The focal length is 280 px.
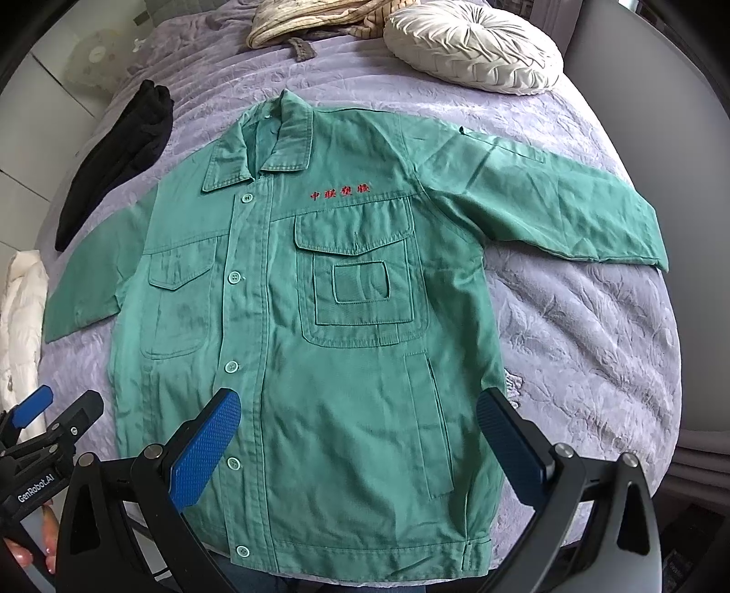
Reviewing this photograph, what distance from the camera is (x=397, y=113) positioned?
315 mm

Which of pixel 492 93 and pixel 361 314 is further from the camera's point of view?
pixel 492 93

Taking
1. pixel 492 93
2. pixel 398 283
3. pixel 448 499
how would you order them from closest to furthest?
pixel 448 499, pixel 398 283, pixel 492 93

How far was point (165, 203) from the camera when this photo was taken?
35.3 centimetres

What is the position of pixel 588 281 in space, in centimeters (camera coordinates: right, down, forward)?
(28.1, -3.4, 25.4)

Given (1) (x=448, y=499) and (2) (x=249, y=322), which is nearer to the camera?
(1) (x=448, y=499)

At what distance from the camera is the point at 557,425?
22.0cm

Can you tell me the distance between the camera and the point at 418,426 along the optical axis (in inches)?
9.31

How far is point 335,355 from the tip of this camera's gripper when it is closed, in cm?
14.2

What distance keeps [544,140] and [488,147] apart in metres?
0.12

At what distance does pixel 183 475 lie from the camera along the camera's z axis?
6.3 cm

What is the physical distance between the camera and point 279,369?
0.866 ft

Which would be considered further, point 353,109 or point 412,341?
point 353,109

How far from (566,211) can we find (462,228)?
6.44 inches

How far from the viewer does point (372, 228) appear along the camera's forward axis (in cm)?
29.7

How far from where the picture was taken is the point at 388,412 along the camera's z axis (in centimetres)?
24.1

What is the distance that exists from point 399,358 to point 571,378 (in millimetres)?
197

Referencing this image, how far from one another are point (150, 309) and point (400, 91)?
0.52 m

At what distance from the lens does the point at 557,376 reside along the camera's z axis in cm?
23.7

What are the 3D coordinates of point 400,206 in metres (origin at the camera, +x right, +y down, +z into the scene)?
(0.048, -0.115, 0.297)

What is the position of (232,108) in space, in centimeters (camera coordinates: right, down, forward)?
(-25.1, -40.3, 41.2)

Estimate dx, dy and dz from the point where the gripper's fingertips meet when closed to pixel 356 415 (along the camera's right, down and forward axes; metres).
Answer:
(-0.002, 0.057, 0.108)

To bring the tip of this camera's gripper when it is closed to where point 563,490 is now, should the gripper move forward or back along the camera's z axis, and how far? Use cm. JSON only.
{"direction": "back", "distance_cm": 8.2}

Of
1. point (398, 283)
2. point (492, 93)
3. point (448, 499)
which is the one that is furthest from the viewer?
point (492, 93)

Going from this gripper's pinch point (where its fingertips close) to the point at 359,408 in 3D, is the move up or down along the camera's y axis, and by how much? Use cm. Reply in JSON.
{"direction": "down", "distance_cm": 5.3}

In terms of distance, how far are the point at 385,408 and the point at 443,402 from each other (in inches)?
2.18

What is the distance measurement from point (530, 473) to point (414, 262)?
24.7 cm
